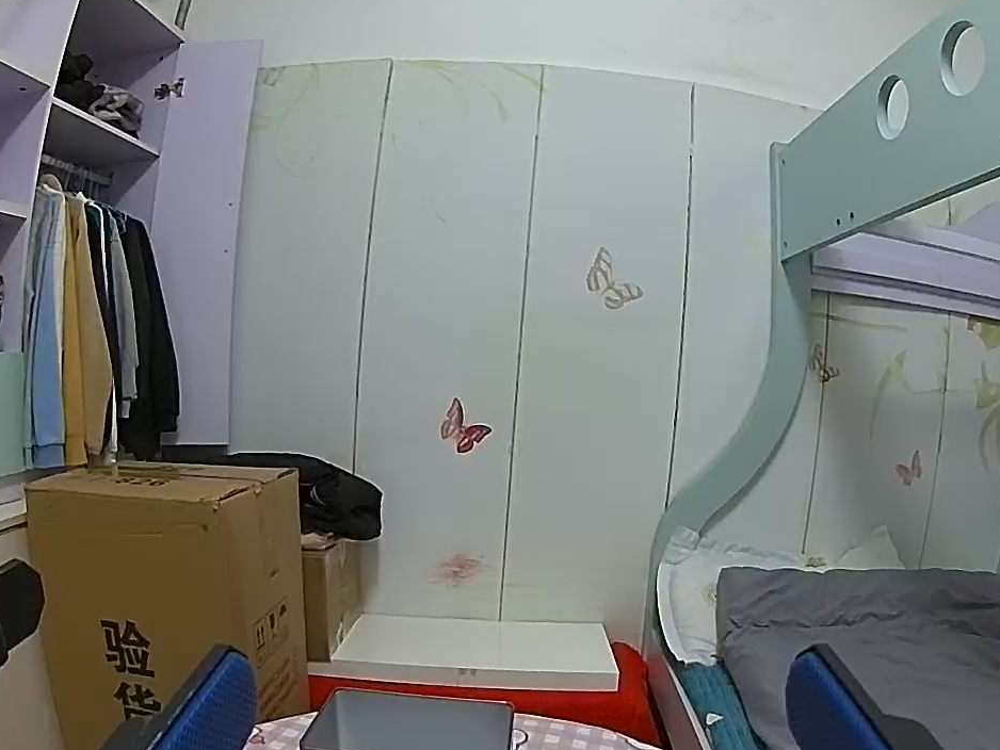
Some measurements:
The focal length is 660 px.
### If something struck the tall cardboard box at pixel column 162, row 563 on its right as seen in the photo, would the tall cardboard box at pixel column 162, row 563 move toward the edge or the middle of the frame?
the edge

### Would the tall cardboard box at pixel column 162, row 563 be cut away before the middle if you cropped the photo bit by bit from its right side?
no

